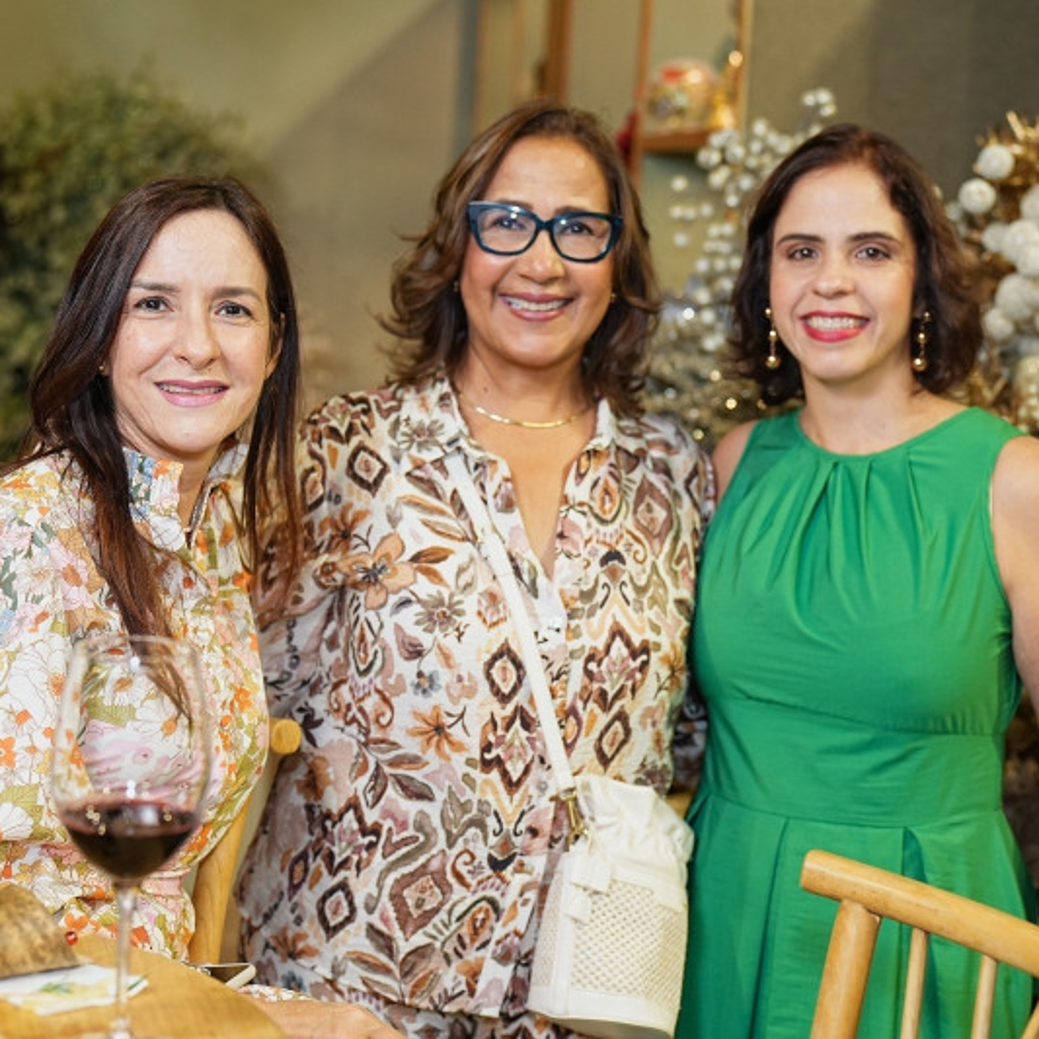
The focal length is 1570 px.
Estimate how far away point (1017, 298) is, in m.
2.46
